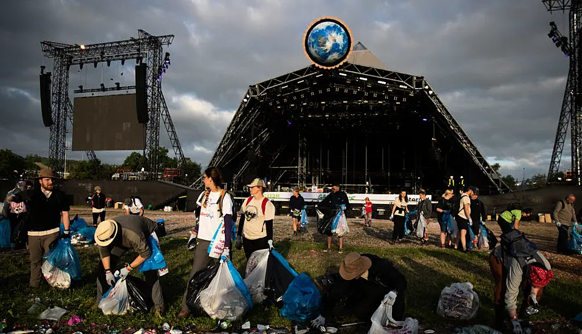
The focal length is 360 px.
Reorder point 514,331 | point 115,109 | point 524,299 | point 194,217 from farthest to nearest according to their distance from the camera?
point 115,109
point 194,217
point 524,299
point 514,331

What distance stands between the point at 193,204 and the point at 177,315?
18.0 meters

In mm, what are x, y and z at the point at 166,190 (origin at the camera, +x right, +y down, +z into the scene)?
(-7623, 1472, 21922)

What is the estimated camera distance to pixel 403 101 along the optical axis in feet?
68.6

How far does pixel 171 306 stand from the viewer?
13.9 feet

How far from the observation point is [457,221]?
26.8ft

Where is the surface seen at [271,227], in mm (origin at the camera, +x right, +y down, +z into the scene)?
(-269, 851, 5027)

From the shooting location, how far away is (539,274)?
3.96 metres

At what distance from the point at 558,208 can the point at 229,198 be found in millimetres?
7478

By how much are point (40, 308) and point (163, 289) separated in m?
1.42

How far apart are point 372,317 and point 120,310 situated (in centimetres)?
268

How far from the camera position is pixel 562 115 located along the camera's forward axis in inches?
1208

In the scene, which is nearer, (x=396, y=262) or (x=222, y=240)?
(x=222, y=240)

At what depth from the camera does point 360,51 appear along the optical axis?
22688mm

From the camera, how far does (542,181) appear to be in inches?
2603

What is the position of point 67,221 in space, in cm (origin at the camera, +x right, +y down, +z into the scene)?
(-329, 81, 527)

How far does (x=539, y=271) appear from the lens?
3.96m

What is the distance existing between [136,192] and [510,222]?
72.3 feet

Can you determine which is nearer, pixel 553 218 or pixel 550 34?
pixel 553 218

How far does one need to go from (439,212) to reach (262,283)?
6139 millimetres

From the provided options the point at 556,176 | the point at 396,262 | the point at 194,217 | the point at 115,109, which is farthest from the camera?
the point at 556,176

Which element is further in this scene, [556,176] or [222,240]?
[556,176]

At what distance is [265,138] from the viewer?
2580cm
